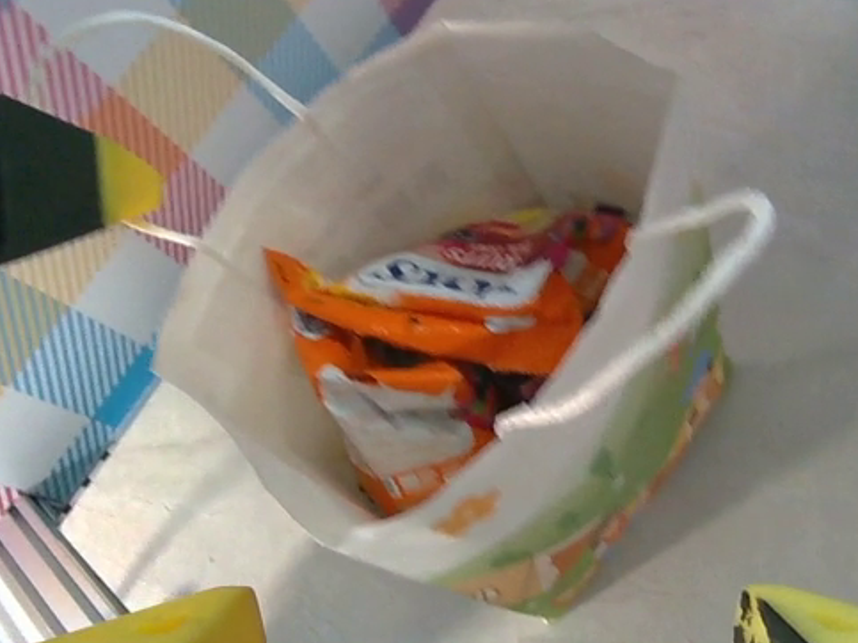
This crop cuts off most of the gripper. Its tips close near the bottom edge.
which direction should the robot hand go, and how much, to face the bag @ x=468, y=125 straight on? Left: 12 millimeters, up: 24 millimeters
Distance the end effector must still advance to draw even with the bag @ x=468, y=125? Approx. 293 millimeters
